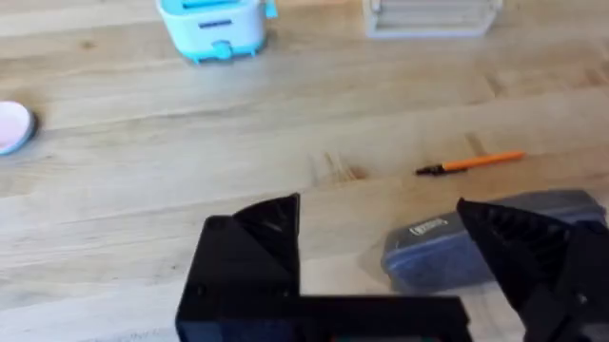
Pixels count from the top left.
how much deeper in the frame is the spot at (x=45, y=23) than the spot at (x=496, y=178)
Use cm.
Answer:
15.5 centimetres
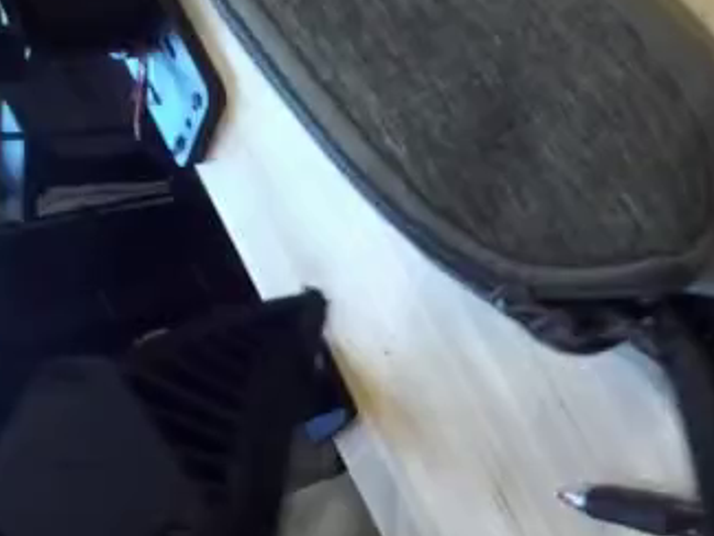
how much deeper in the frame is the spot at (x=231, y=139) than the spot at (x=394, y=251)
Use cm.
Answer:
9.8 centimetres
